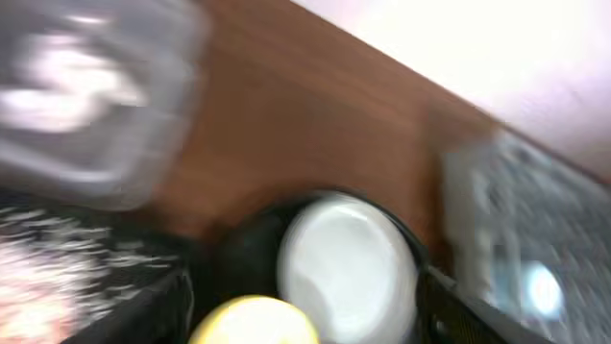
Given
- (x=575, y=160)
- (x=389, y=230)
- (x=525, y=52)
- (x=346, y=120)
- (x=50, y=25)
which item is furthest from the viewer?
(x=575, y=160)

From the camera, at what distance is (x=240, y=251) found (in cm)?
33.9

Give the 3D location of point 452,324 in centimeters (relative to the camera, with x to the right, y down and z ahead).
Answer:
(3.5, 3.6, 7.3)

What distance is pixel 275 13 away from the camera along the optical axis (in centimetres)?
47.9

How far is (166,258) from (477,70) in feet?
1.980

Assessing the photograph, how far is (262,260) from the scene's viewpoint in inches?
13.70

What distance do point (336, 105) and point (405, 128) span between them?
14.1cm

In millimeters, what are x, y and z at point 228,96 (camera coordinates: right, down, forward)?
(-99, -96, 397)

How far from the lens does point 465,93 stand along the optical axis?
64.1cm

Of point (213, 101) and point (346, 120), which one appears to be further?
point (346, 120)

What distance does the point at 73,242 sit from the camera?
0.900ft

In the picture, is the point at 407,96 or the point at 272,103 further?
the point at 407,96

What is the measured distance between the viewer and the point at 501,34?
1.657ft

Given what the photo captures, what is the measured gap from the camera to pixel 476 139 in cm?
63.1

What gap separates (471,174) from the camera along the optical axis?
0.500 m

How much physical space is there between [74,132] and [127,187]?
0.232ft

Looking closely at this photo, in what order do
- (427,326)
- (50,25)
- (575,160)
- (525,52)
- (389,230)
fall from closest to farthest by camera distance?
1. (427,326)
2. (50,25)
3. (389,230)
4. (525,52)
5. (575,160)

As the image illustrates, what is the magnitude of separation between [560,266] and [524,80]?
1.115ft

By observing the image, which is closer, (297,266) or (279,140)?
(297,266)

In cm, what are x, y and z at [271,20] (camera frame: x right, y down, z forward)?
(-5.2, -22.9, 47.2)

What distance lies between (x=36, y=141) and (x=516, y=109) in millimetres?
800

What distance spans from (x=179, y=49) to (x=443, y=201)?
0.459m

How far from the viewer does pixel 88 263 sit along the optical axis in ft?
0.902
